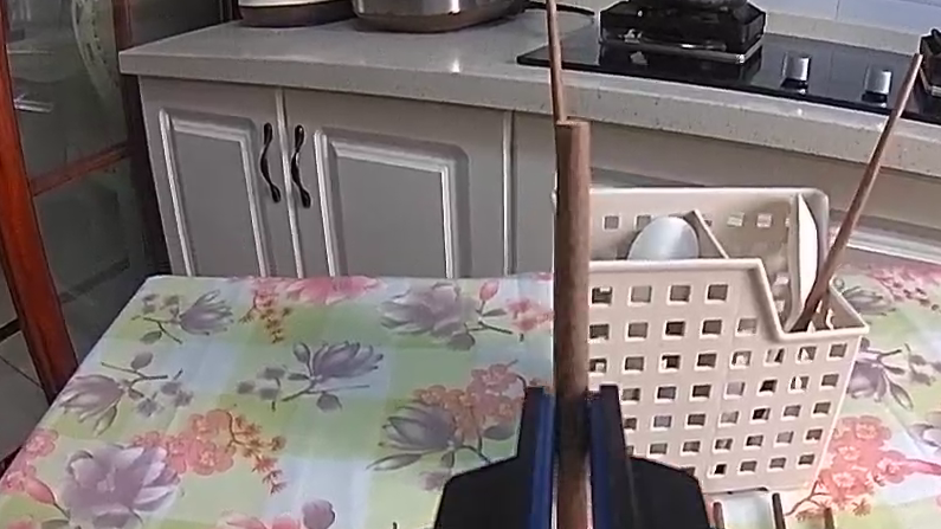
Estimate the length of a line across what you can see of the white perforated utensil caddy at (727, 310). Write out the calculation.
Real size ≈ 16.2 cm
Endpoints: (724, 494), (729, 188)
Size in pixels = √((729 − 724)² + (494 − 188)²) = 306 px
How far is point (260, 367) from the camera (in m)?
0.463
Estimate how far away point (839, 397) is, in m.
0.349
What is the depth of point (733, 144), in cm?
80.1
